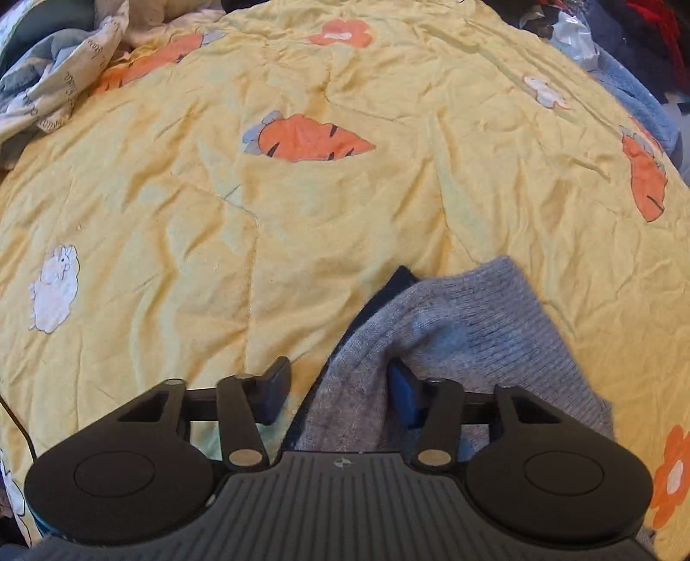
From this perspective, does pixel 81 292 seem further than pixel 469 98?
No

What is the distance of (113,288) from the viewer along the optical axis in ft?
0.582

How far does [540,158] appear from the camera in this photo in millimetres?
223

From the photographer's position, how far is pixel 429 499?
0.156 ft

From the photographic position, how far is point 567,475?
0.045m

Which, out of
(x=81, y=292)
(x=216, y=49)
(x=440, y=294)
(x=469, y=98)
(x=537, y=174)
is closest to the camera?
(x=440, y=294)

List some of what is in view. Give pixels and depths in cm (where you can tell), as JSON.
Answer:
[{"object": "crumpled printed cloth", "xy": [56, 65]}, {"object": "blue knit", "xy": [638, 99]}, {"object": "sweater", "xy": [466, 328], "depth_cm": 13.7}]

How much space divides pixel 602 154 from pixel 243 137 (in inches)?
14.02

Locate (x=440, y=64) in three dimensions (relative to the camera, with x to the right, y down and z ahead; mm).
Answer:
(102, -231, 261)

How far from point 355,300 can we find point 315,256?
0.034 m

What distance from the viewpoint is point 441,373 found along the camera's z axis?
13.3cm

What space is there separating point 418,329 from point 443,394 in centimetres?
5.4

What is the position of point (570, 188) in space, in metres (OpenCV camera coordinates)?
(0.197, -0.086, 0.215)

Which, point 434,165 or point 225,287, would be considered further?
point 434,165

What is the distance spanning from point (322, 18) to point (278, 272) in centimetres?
35.5

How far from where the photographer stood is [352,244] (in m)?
0.187

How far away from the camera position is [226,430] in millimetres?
63

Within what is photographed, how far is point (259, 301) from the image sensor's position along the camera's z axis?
177mm
